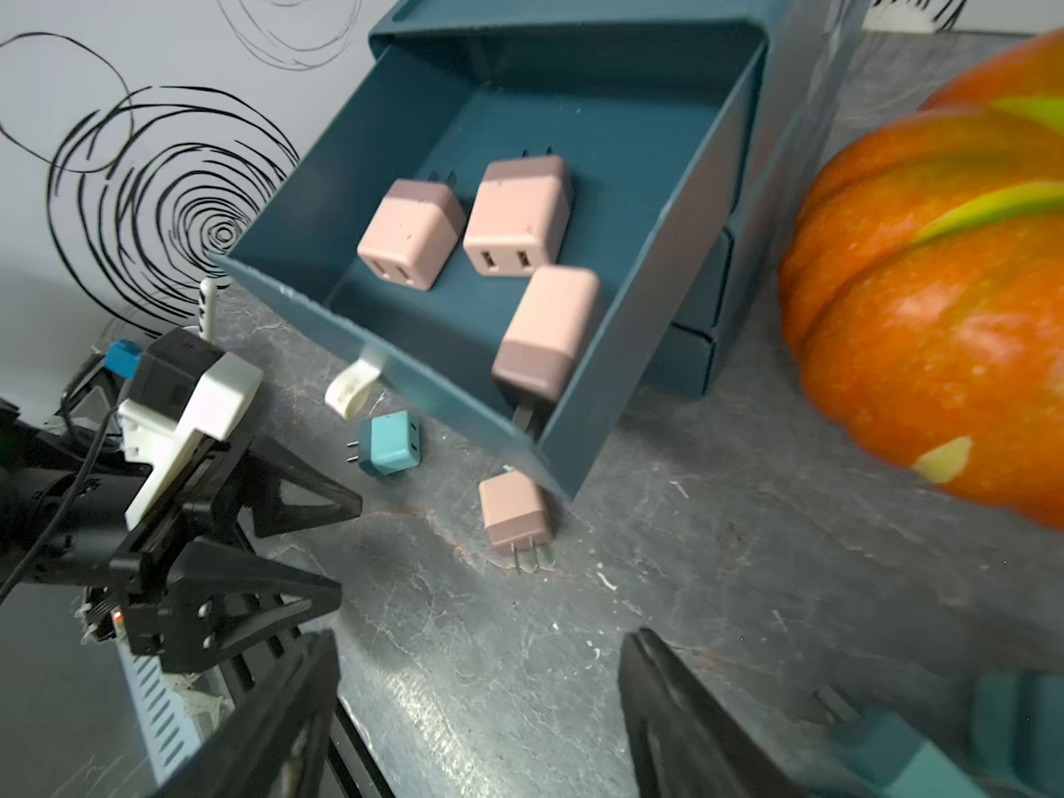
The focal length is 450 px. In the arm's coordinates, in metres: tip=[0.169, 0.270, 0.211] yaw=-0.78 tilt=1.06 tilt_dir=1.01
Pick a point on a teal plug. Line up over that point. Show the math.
Teal plug: at (386, 444)
Where the gripper would land: (606, 681)
Gap right in the picture ≈ -0.146 m
Gap up in the picture ≈ 0.150 m
Picture right, in the arm's axes = (cos(yaw), sin(yaw)) = (cos(-0.78), sin(-0.78)) = (0.711, -0.703)
Picture up, in the arm's axes = (-sin(yaw), cos(yaw)) = (0.703, 0.711)
Move = gap right × picture right + gap up × picture up = -0.146 × (0.711, -0.703) + 0.150 × (0.703, 0.711) = (0.002, 0.209) m
New position = tip + move = (0.169, 0.270) + (0.002, 0.209) = (0.171, 0.479) m
Distance to move = √(0.002² + 0.209²) = 0.209 m
Already lined up (within 0.02 m)? 0.209 ≥ 0.02, so no
